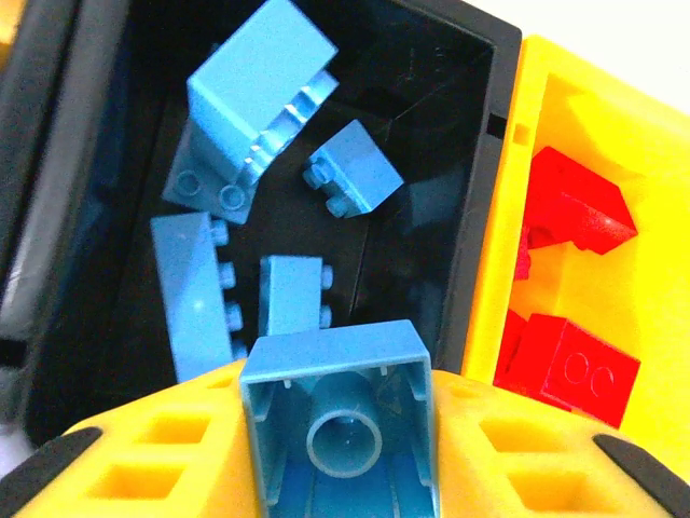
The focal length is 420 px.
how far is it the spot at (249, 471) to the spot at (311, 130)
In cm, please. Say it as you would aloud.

fifteen centimetres

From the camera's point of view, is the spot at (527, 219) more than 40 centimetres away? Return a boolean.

false

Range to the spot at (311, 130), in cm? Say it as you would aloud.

nineteen centimetres

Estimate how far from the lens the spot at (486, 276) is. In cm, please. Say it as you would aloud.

thirteen centimetres

